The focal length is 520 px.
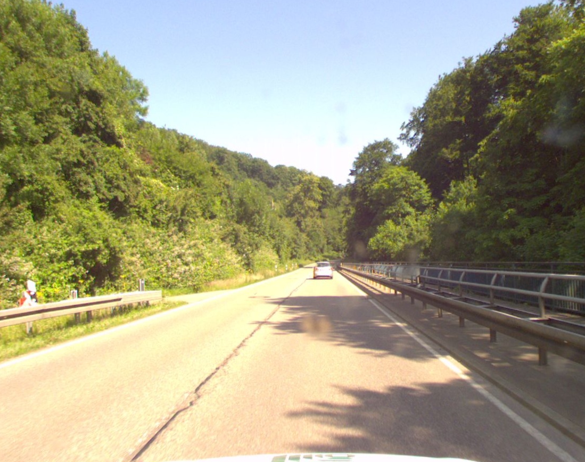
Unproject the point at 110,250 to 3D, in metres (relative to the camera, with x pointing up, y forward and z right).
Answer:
(-0.88, 22.76, -7.89)

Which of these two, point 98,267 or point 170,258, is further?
point 170,258

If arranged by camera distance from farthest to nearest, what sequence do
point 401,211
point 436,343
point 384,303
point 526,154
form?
point 401,211
point 526,154
point 384,303
point 436,343

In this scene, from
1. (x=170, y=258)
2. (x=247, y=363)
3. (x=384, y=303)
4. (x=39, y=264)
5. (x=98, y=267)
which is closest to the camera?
(x=247, y=363)

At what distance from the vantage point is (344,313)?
1316 cm

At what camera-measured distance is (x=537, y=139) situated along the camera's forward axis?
37513 mm

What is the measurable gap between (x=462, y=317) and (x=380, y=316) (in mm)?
2155

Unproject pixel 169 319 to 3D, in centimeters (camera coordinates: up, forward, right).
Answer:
(-219, 1281, -302)

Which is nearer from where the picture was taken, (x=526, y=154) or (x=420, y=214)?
(x=526, y=154)

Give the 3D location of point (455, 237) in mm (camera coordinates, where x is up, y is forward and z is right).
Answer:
(-674, 47012, 15041)

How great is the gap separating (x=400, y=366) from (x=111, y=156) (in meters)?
25.8

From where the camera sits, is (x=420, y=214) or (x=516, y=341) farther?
(x=420, y=214)

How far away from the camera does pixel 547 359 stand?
617 centimetres

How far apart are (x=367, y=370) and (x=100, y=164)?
990 inches

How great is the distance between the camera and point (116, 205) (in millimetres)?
28872

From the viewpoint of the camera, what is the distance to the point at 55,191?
23.7 meters

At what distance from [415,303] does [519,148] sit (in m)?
24.9

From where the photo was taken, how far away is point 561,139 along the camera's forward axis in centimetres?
3814

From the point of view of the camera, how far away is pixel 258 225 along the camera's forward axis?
46343 mm

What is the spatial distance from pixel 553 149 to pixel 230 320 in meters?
34.1

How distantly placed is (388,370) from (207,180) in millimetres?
39280

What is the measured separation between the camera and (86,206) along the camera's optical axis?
88.4 ft

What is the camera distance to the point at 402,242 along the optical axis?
2584 inches
